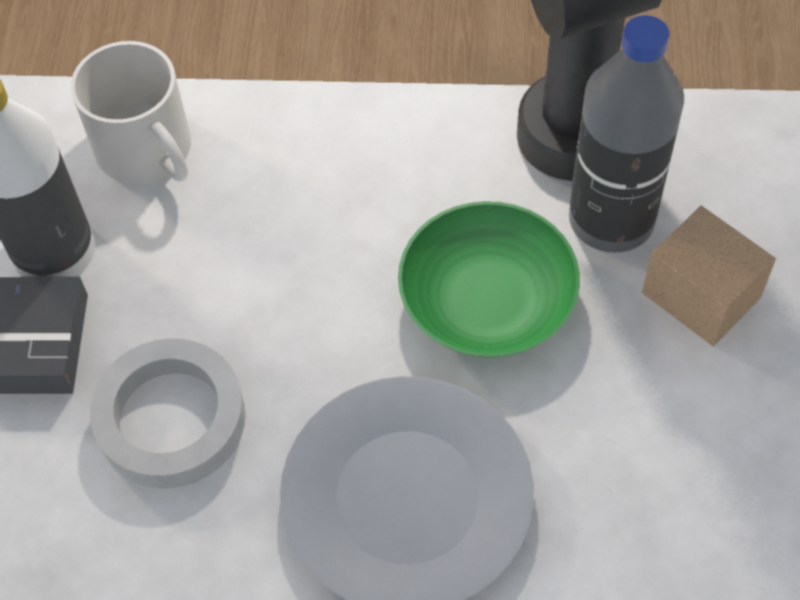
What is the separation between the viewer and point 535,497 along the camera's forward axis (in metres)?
0.980

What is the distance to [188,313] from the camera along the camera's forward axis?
1064 millimetres

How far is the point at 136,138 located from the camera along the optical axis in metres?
1.077

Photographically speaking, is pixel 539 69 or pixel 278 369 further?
pixel 539 69

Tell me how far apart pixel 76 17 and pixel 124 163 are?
116.8cm

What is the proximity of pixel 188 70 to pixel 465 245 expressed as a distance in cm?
115.1

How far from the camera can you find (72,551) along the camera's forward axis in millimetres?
969

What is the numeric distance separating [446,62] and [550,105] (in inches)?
41.69

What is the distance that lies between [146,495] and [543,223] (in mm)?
361

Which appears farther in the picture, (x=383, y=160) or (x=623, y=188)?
(x=383, y=160)

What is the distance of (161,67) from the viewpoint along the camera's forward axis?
1.108m

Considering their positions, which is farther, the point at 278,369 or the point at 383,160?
the point at 383,160

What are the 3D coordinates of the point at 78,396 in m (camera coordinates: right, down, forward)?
(-0.240, 0.072, 1.031)

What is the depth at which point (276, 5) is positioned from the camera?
2184 mm

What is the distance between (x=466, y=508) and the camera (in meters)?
0.973

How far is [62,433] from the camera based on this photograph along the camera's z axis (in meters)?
1.016

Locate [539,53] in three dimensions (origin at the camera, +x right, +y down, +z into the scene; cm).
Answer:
(21.4, -37.9, 212.0)
